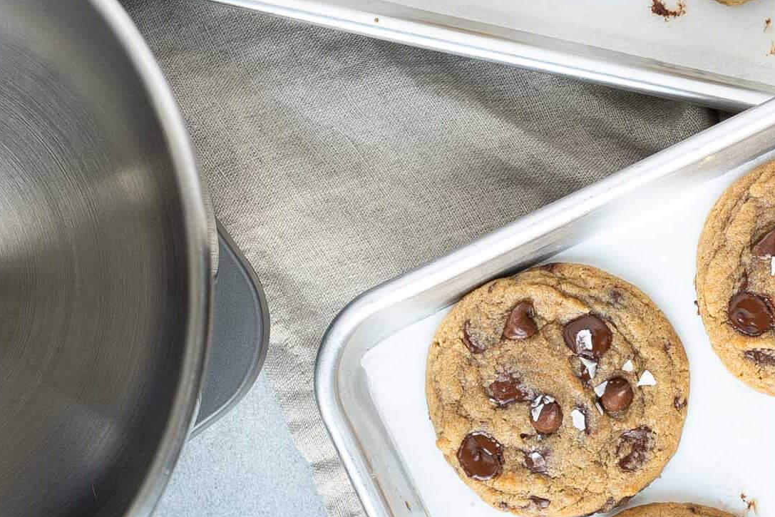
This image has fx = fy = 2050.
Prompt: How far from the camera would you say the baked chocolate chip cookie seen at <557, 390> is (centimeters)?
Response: roughly 68.4 cm

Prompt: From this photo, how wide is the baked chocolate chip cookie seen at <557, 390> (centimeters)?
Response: roughly 8.7 cm

